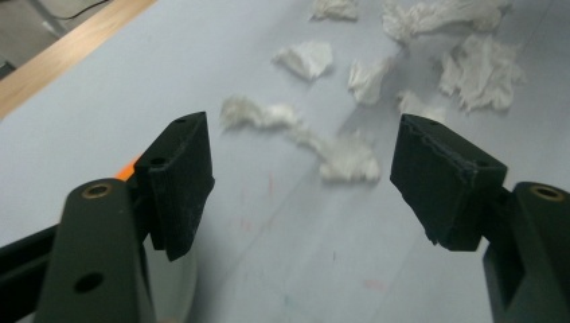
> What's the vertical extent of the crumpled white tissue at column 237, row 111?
1.9 centimetres
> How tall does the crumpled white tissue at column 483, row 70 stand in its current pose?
3.2 centimetres
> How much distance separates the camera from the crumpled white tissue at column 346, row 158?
23.5 centimetres
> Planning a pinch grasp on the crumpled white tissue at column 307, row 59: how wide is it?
4.5 centimetres
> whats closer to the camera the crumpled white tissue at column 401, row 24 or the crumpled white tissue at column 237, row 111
the crumpled white tissue at column 237, row 111
